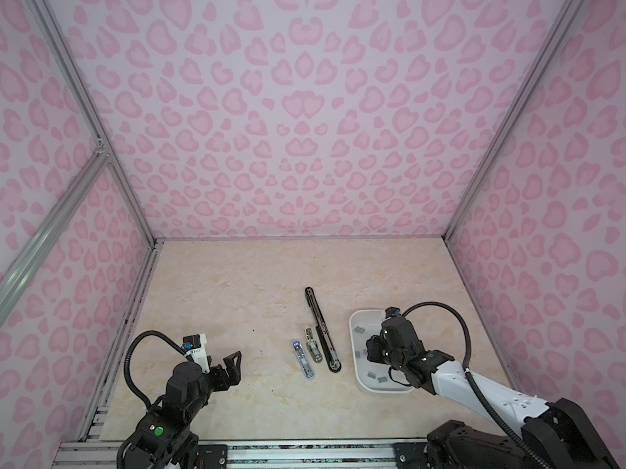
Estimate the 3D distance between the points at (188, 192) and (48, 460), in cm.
84.2
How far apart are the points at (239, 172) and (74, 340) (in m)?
0.70
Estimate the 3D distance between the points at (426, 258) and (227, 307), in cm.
76.2
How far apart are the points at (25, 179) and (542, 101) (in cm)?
127.8
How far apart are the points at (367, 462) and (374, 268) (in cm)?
61.7
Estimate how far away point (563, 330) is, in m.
0.78
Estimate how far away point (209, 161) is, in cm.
101.8
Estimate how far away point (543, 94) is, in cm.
81.0
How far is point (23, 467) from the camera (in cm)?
67.3
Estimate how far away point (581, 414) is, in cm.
43.4
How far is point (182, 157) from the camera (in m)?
1.00
